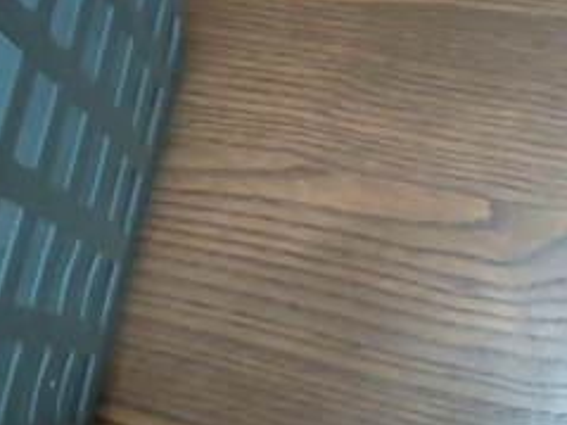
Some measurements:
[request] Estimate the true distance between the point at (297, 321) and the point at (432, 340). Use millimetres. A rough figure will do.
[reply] 57 millimetres
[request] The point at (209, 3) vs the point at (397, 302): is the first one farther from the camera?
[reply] Yep
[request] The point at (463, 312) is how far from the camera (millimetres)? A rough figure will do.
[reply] 316 millimetres
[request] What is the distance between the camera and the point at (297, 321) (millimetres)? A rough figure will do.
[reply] 328 millimetres
